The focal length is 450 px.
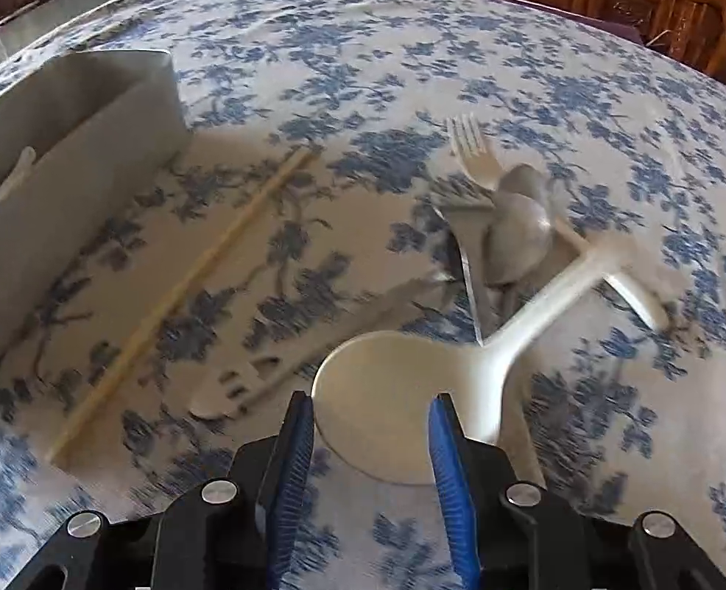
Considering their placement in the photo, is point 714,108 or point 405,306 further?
point 714,108

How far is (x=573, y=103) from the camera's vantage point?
1.002 feet

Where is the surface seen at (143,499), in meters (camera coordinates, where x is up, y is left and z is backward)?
(-0.065, 0.071, -0.123)

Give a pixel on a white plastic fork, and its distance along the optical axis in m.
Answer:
(477, 153), 0.241 m

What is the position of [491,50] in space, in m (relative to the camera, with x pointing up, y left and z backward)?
(0.224, -0.117, -0.360)

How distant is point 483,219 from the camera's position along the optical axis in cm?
18.7

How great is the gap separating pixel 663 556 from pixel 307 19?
0.482 m

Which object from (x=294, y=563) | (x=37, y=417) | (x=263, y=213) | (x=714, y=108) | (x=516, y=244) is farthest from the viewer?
(x=714, y=108)

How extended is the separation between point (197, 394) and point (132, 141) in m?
0.135

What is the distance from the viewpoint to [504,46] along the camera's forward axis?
37.2 centimetres

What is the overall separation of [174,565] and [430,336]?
4.94 inches

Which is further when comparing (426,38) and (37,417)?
(426,38)

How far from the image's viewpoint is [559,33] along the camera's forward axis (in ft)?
1.415

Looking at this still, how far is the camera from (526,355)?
0.534ft

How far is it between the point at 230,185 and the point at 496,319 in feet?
0.473

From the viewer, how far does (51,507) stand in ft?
0.380

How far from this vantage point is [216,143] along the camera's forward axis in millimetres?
244

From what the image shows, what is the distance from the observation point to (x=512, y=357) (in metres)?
0.147
